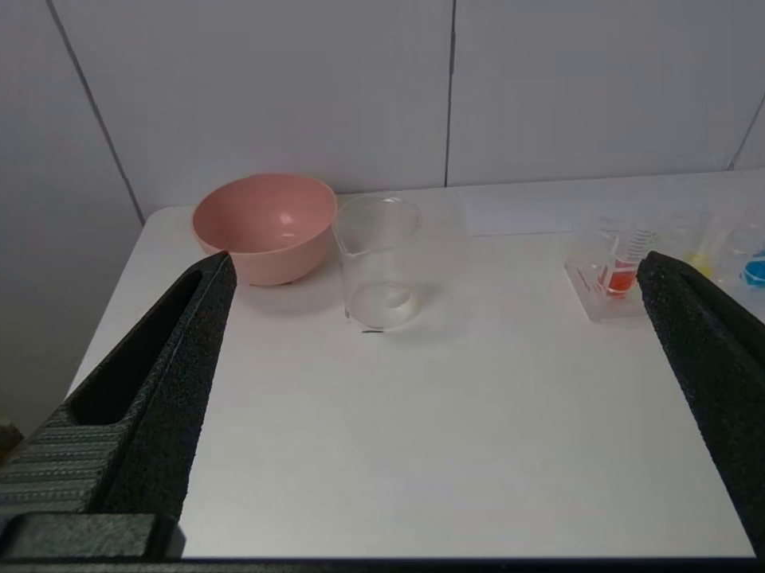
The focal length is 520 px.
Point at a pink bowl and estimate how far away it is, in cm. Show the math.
Position in the image: (265, 224)
Edges: (194, 229), (332, 229)
Apparent size = 332 - 194 = 138 px
True size ≈ 14.0 cm
Distance = focal length × true size / apparent size = 520 × 14.0 / 138 = 52.8 cm
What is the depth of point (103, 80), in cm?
55.0
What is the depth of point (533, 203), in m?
0.618
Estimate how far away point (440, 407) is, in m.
0.429
